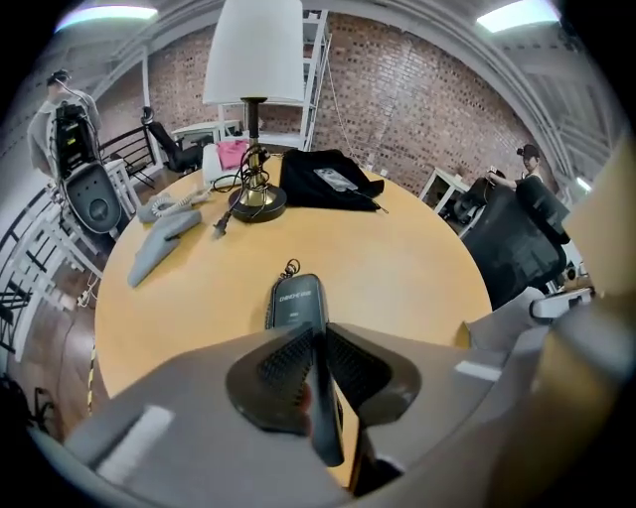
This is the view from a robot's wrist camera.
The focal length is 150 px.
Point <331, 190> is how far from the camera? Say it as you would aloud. thirty-nine centimetres
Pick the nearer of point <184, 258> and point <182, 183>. point <184, 258>
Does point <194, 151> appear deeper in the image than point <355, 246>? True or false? true
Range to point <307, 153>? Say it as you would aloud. fifty-three centimetres
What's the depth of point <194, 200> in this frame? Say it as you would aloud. twenty-nine centimetres
